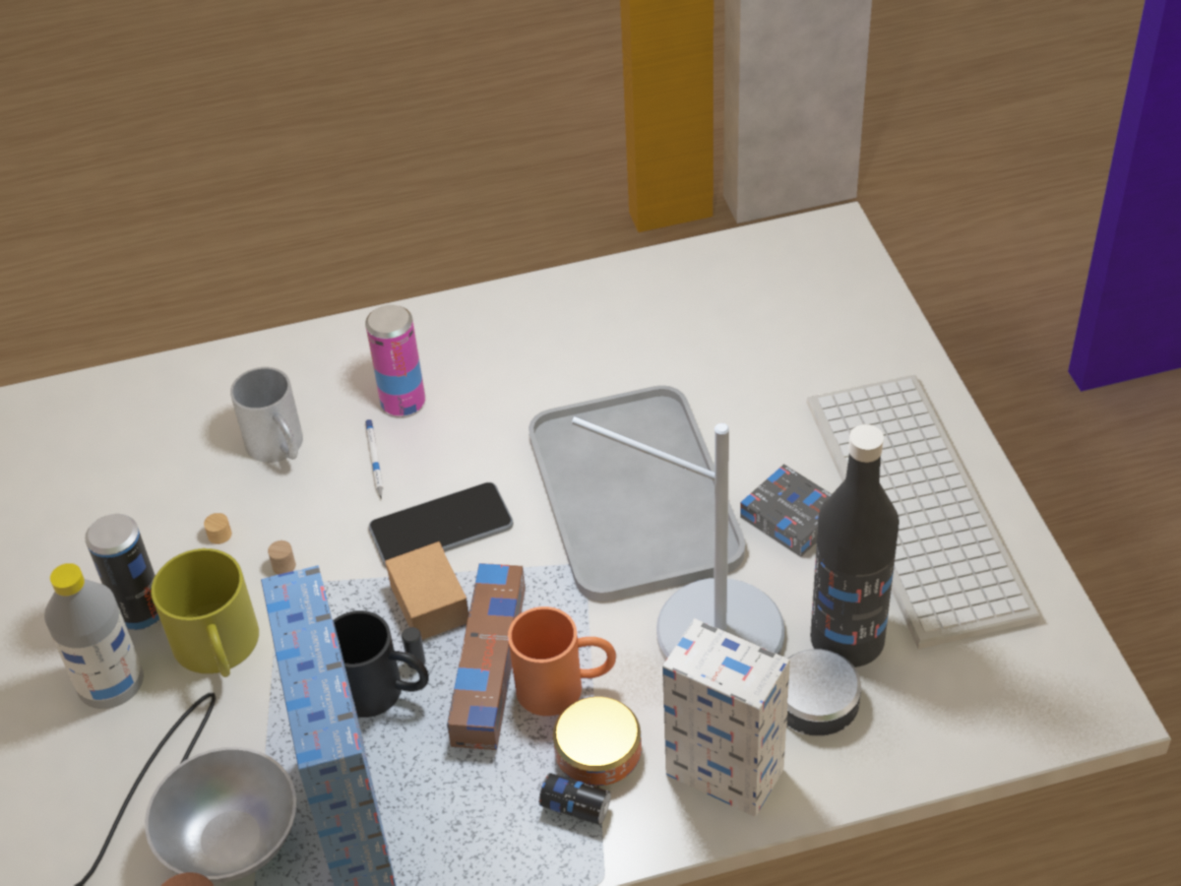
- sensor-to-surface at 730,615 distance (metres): 1.85
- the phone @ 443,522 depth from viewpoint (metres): 1.96
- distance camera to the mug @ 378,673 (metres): 1.76
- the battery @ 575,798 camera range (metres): 1.69
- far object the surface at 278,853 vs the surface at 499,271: surface at 499,271
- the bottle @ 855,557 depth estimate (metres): 1.69
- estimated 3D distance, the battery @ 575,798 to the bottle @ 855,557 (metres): 0.35
